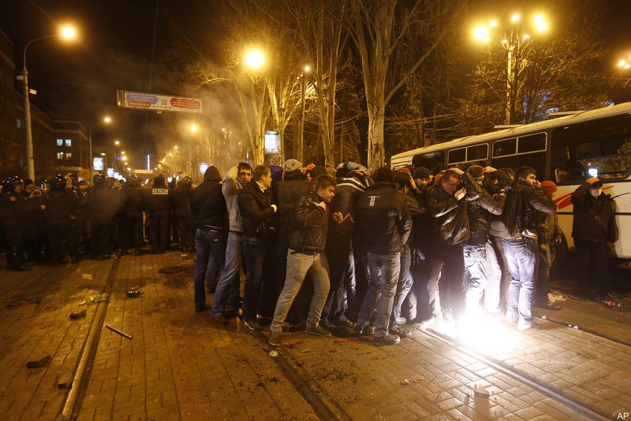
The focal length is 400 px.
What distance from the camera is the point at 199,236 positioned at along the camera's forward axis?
5828mm

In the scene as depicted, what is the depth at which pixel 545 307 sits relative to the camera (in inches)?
245

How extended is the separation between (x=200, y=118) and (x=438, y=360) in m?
37.1

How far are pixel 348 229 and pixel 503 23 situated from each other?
13.6 metres

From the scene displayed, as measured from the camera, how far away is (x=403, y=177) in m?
5.30

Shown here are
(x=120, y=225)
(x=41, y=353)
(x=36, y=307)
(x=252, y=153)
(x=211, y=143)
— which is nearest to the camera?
(x=41, y=353)

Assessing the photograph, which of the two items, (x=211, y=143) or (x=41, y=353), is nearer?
(x=41, y=353)

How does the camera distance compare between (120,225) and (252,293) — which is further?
(120,225)

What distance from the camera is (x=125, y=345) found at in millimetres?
4762

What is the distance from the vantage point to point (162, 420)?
325cm

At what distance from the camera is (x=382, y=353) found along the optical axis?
4.54 meters

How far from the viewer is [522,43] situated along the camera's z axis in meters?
14.6

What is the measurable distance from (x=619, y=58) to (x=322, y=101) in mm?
11829

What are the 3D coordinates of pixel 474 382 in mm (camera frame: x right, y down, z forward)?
(1553, 1679, 3867)

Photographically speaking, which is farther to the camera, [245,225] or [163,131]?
[163,131]

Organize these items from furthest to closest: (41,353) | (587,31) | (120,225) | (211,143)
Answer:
(211,143) > (587,31) > (120,225) > (41,353)

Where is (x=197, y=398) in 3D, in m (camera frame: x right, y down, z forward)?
(-1.06, 1.70, 3.58)

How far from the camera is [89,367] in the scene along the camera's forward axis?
421 cm

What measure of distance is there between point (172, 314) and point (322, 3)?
34.5ft

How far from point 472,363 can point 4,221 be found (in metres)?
9.65

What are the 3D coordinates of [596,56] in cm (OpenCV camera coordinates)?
(1057, -579, 1487)

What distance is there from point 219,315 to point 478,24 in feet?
43.0

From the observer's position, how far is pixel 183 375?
4.00m
